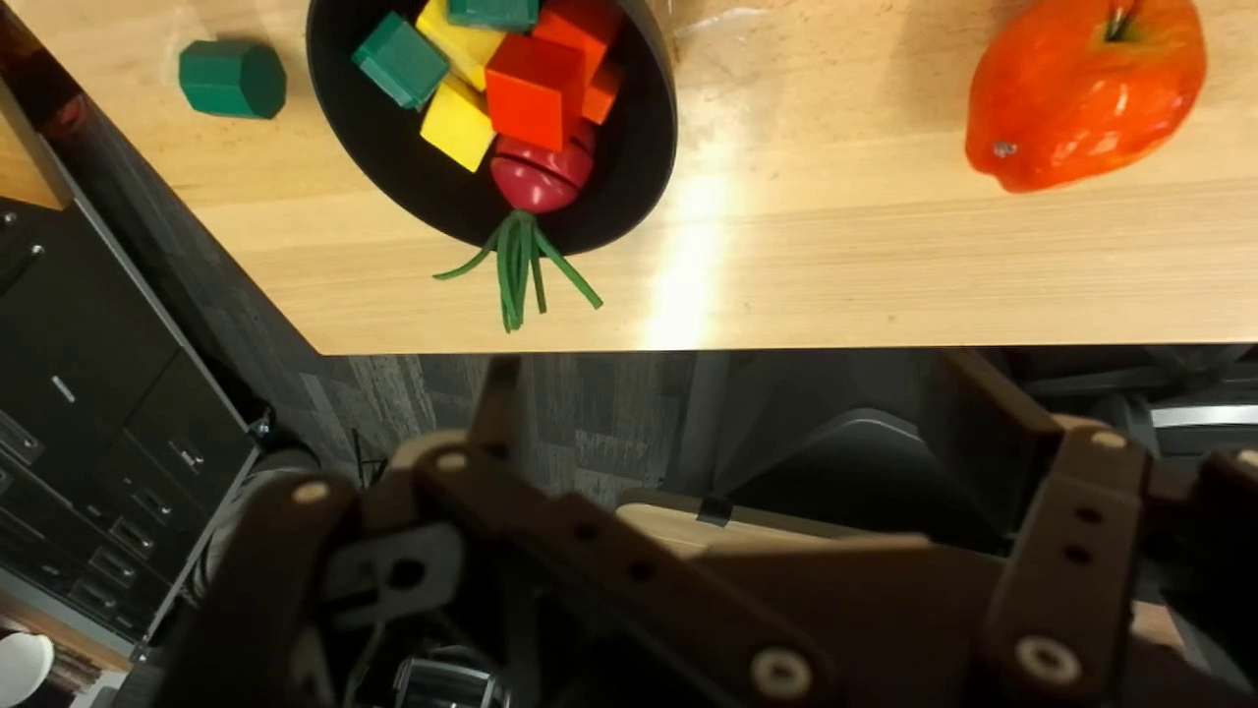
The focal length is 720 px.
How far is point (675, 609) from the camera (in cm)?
7.4
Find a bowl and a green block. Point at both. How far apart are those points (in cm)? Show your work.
Bowl: at (452, 198), depth ≈ 38.8 cm
Green block: at (233, 82), depth ≈ 39.0 cm
Offset in the image plane ≈ 13.4 cm
Depth offset = 39.0 - 38.8 = 0.2 cm
Straight-line distance = sqrt(offset in the image plane^2 + depth offset^2) = sqrt(13.4^2 + 0.2^2) = 13.4 cm
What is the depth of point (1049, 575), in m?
0.08
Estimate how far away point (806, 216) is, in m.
0.42
